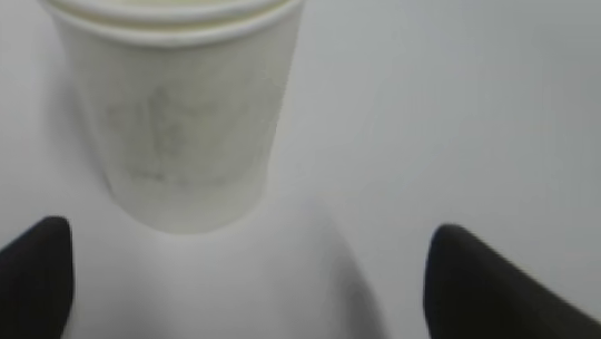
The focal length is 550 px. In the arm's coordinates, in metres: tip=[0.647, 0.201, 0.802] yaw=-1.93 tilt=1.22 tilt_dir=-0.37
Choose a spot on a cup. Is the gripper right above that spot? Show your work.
Cup: at (179, 76)
Going straight down, the gripper lands at: (249, 322)
Gap right in the picture ≈ -0.017 m
Gap up in the picture ≈ 0.018 m
Picture right, in the arm's axes = (cos(yaw), sin(yaw)) = (cos(-1.93), sin(-1.93)) = (-0.352, -0.936)
Picture up, in the arm's axes = (-sin(yaw), cos(yaw)) = (0.936, -0.352)
Move = gap right × picture right + gap up × picture up = -0.017 × (-0.352, -0.936) + 0.018 × (0.936, -0.352) = (0.023, 0.010) m
Target = tip + move = (0.647, 0.201) + (0.023, 0.010) = (0.670, 0.211) m
Length of the move = √(0.023² + 0.010²) = 0.025 m
Lined up (within 0.02 m)? 0.025 ≥ 0.02, so no
